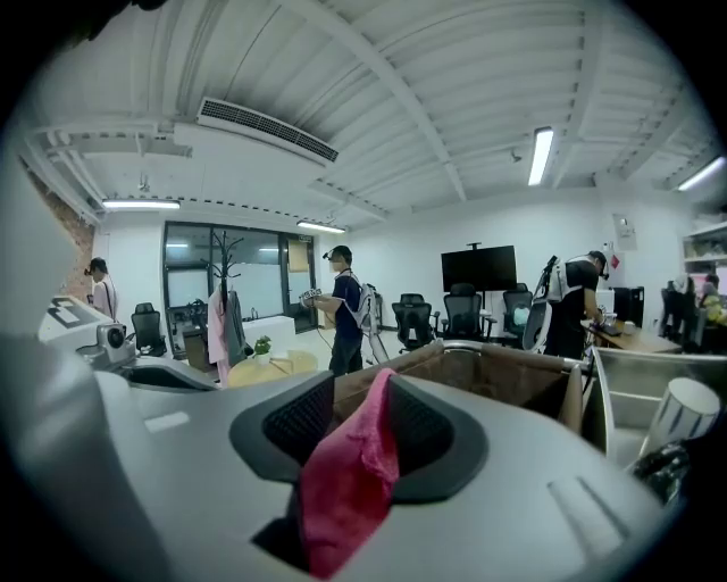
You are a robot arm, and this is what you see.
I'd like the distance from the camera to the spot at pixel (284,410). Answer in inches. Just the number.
2.4

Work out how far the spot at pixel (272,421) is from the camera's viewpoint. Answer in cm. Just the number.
5.2

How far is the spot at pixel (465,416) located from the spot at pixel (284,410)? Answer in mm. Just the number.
75

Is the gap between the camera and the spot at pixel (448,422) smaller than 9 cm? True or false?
true

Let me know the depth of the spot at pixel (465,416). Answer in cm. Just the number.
5.2

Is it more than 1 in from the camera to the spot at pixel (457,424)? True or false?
true

